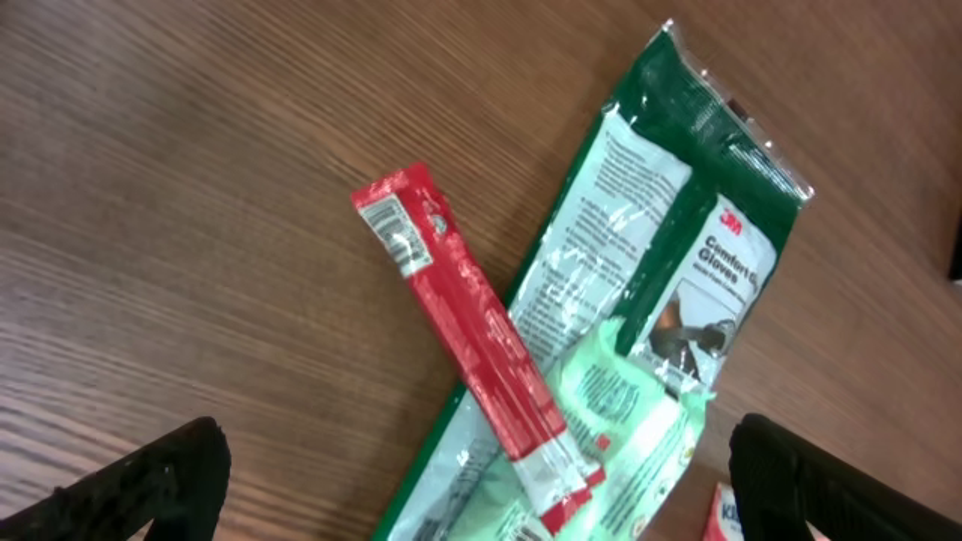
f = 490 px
Horizontally, the thin red stick sachet at (402, 205) is offset from the gripper to the left.
Horizontally, the pale green packet at (636, 427) is offset from the gripper to the right.
In this camera frame, the fingers aim at the thin red stick sachet at (402, 205) once they move up.
